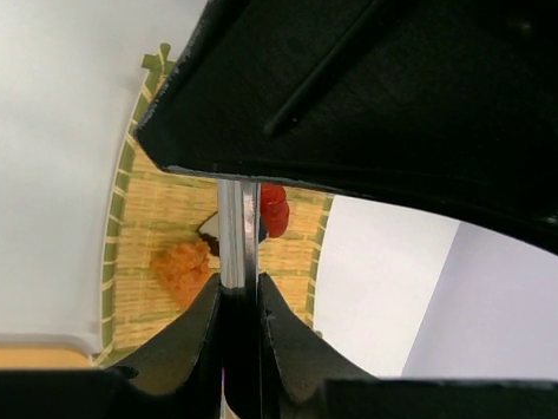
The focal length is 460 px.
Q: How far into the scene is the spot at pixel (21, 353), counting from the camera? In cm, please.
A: 28 centimeters
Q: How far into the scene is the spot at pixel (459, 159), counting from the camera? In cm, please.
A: 7 centimeters
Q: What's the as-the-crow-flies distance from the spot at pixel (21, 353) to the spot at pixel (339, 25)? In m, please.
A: 0.30 meters
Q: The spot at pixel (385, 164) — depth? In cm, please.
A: 8 centimeters
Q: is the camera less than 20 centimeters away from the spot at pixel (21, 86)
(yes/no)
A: no
